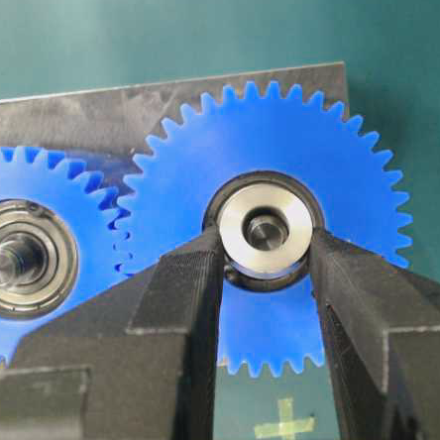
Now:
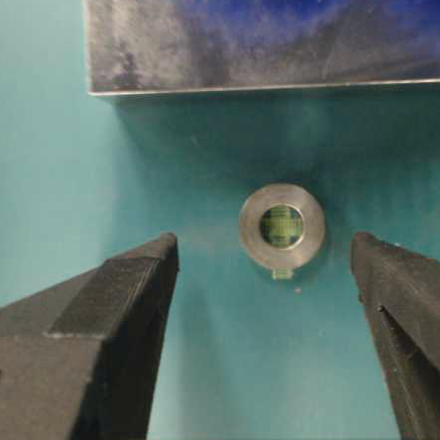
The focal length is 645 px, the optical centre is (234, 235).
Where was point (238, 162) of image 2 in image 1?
hidden
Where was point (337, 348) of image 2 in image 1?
out of view
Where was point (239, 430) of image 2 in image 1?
out of view
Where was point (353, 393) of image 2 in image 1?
out of view
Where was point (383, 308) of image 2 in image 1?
on the gripper
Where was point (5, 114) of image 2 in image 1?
out of view
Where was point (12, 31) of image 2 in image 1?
out of view
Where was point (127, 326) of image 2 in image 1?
on the gripper
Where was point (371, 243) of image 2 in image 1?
on the gripper
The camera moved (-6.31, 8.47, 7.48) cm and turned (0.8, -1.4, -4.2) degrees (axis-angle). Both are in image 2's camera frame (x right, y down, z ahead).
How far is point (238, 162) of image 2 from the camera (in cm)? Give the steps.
Match in image 1: hidden, so can't triangulate
Depth ≈ 17.7 cm
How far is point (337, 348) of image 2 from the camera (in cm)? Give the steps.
Match in image 1: out of view, so can't triangulate
Depth ≈ 18.3 cm
